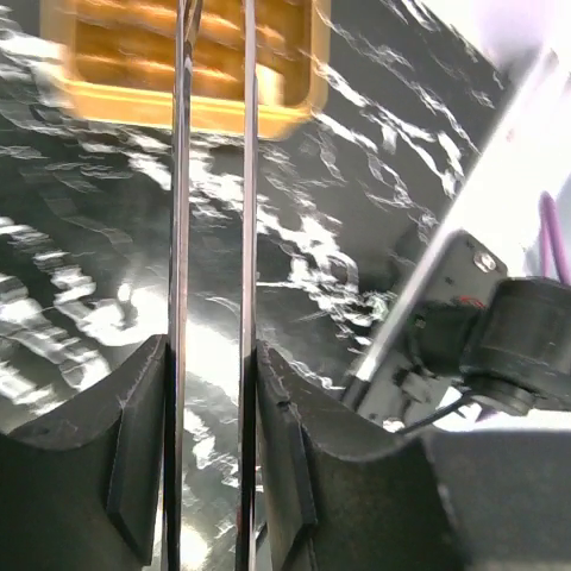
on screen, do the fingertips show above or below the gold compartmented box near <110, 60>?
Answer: below
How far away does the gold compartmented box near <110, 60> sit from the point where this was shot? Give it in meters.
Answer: about 0.334 m
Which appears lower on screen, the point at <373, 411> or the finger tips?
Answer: the point at <373, 411>
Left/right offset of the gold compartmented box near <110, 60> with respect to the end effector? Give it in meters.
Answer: 0.078 m to the left
